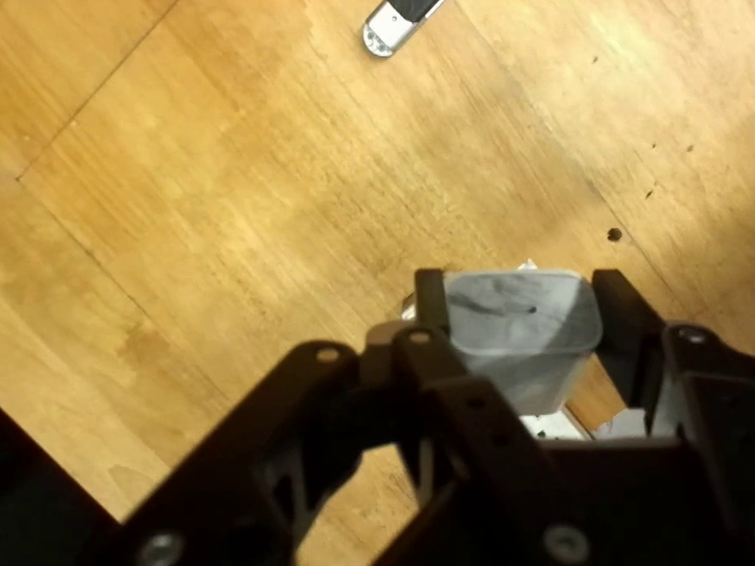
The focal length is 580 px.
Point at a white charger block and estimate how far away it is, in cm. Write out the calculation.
Pixel: (522, 313)
Opposite edges: (522, 270), (527, 414)
Span in pixels = √((527 − 522)² + (414 − 270)²) = 144 px
True span ≈ 4.2 cm
Depth = focal length × true span ÷ span in pixels = 580 × 4.2 ÷ 144 = 16.9 cm
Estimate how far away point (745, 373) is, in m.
0.113
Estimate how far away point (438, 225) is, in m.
0.397
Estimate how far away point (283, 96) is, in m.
0.382
